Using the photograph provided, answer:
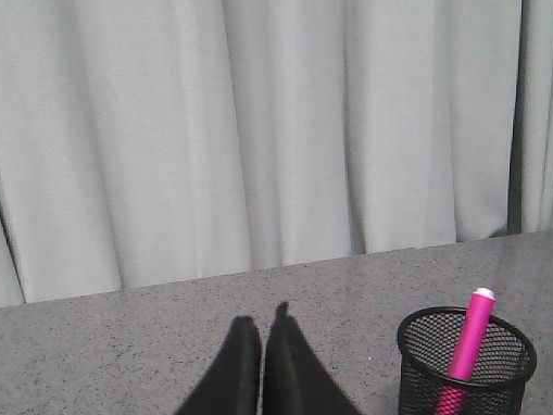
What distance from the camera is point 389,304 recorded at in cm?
59.5

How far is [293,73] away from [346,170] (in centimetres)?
15.7

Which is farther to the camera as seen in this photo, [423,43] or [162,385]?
[423,43]

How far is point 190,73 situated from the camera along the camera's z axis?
1.783 ft

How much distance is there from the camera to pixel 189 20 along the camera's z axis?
52.2 centimetres

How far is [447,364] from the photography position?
413 millimetres

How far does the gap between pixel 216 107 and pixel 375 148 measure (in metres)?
0.211

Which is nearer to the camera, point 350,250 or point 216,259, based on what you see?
point 216,259

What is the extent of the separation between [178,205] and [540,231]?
1.659 feet

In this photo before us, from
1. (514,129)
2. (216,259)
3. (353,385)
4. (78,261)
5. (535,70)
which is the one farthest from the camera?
(514,129)

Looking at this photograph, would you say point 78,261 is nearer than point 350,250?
Yes

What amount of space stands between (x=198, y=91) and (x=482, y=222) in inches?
18.47

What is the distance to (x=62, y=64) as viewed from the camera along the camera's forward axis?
1.720ft

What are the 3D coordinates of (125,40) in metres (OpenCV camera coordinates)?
(-0.158, -0.174, 0.556)

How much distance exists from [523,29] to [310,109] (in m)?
0.309

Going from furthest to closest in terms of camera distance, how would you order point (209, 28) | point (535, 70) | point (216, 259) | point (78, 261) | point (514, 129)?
point (514, 129), point (535, 70), point (216, 259), point (78, 261), point (209, 28)

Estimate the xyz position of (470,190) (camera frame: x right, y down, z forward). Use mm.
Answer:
(273, -24, 762)

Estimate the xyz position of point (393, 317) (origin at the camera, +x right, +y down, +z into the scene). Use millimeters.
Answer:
(124, 117, 573)

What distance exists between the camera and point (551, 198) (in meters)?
0.781

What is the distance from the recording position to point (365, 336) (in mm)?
543

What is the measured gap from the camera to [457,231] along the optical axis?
2.585ft

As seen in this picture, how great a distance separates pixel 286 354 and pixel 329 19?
21.87 inches

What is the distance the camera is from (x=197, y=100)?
557 mm
